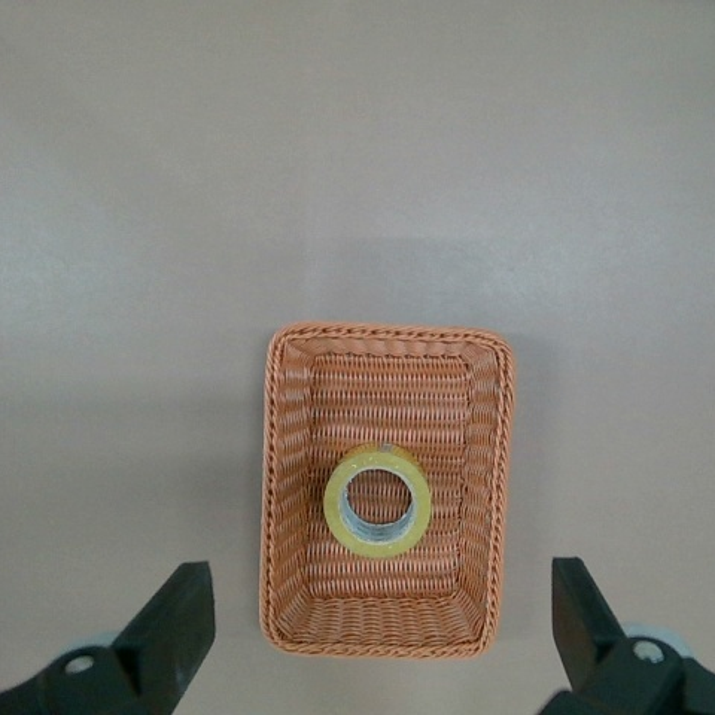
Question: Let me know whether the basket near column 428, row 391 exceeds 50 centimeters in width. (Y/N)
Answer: N

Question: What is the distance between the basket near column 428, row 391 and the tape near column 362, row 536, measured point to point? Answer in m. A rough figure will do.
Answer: 0.17 meters

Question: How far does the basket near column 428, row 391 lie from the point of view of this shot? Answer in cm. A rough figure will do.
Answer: 63 centimeters

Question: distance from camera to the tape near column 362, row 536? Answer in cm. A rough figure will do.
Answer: 59 centimeters

